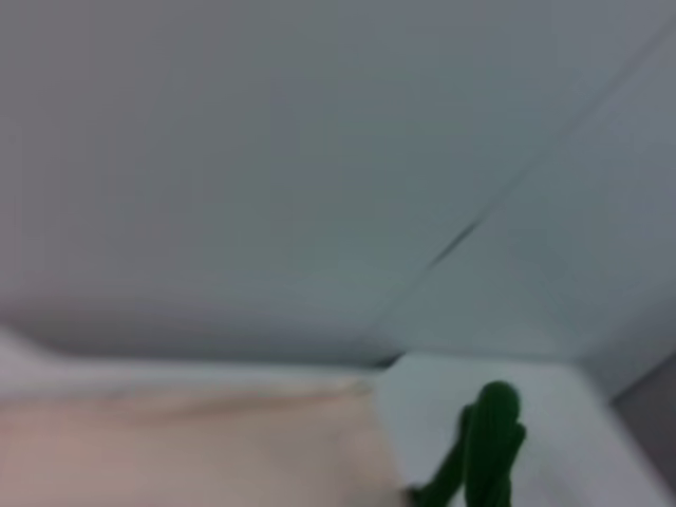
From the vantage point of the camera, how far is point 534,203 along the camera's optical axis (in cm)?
51.1

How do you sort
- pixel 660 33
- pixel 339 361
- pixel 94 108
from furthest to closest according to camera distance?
pixel 339 361, pixel 660 33, pixel 94 108

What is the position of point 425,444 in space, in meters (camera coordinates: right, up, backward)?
(0.076, -0.152, -0.521)

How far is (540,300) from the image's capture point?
64.5cm

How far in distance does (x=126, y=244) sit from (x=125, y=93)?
10.1 cm

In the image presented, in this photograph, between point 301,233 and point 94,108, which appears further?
point 301,233

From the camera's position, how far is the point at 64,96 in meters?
0.293

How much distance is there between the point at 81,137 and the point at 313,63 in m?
0.120

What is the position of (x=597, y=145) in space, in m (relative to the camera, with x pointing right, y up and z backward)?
(0.198, 0.083, -0.484)

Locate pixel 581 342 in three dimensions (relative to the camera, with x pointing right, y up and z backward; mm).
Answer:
(300, -104, -777)

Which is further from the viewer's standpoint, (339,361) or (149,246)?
(339,361)

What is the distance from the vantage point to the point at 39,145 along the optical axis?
12.05 inches

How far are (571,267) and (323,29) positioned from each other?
399 mm

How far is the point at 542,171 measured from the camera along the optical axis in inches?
18.98

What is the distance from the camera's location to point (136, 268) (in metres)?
0.392

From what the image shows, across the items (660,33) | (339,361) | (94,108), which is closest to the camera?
(94,108)

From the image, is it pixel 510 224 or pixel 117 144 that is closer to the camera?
pixel 117 144

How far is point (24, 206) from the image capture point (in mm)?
328

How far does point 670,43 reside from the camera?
0.427 metres

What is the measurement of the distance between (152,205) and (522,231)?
0.312 metres

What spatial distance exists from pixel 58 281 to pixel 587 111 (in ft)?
1.185

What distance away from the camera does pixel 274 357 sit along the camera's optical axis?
1.737 ft

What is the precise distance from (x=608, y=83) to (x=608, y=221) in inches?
7.01
